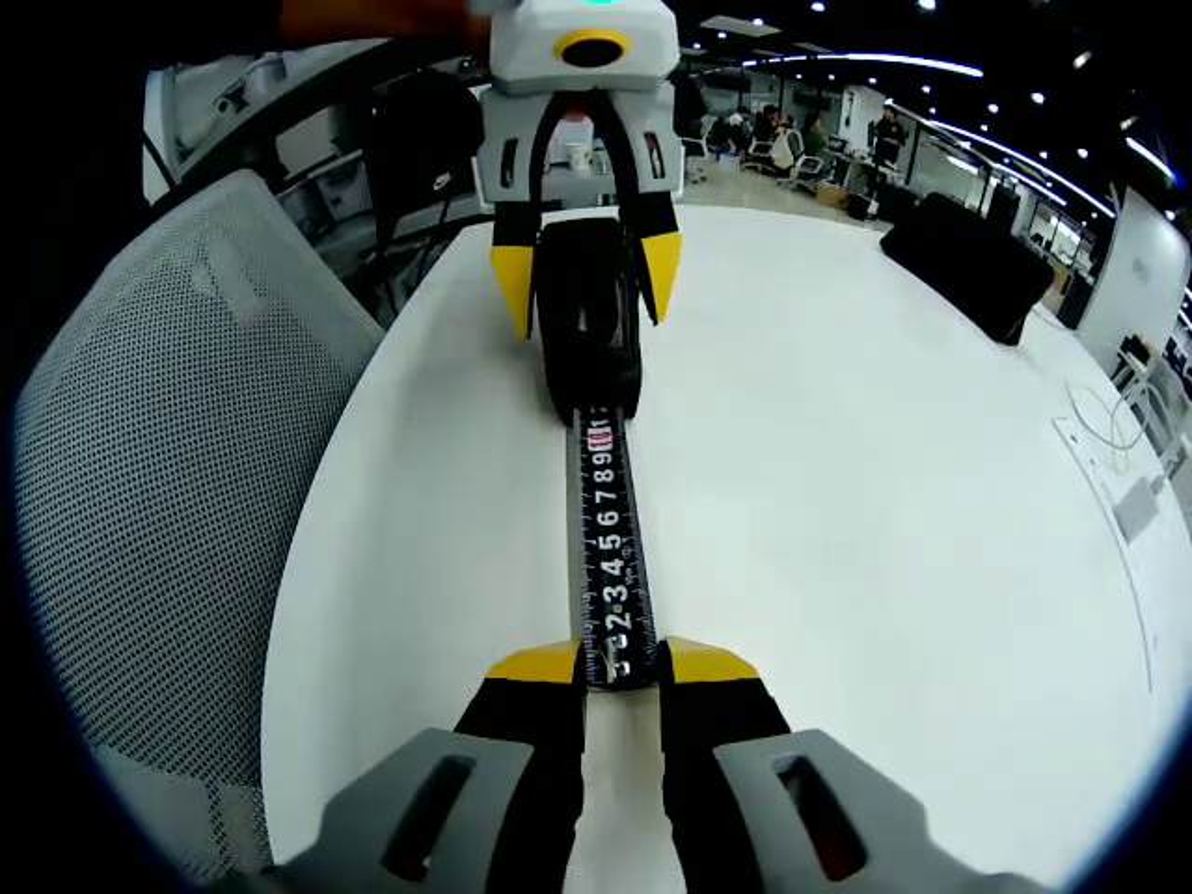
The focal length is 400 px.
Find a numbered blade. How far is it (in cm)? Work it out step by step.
Position in the image: (615, 591)
Endpoints: (582, 550), (641, 546)
Size in pixels = √((641 - 582)² + (550 - 546)²) = 59 px
True size ≈ 2.1 cm
Distance from the camera = focal length × true size / size in pixels = 400 × 2.1 / 59 = 14.2 cm
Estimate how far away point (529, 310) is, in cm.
18.5
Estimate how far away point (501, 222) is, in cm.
15.9
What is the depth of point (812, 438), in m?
0.183
